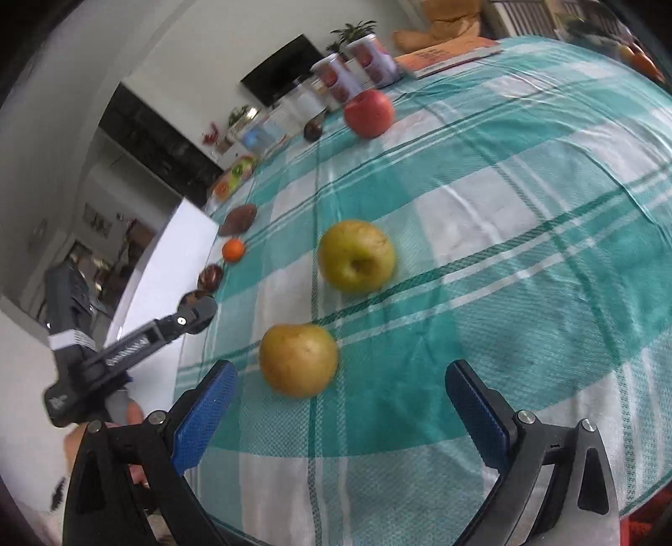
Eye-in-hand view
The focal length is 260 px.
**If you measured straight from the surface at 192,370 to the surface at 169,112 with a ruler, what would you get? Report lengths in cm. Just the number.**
335.5

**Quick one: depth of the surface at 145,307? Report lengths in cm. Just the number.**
29.0

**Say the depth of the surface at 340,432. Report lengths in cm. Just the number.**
13.6

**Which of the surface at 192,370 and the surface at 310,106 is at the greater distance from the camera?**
surface at 310,106

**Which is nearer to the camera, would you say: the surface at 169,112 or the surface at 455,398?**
surface at 455,398

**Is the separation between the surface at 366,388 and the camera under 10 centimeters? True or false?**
false

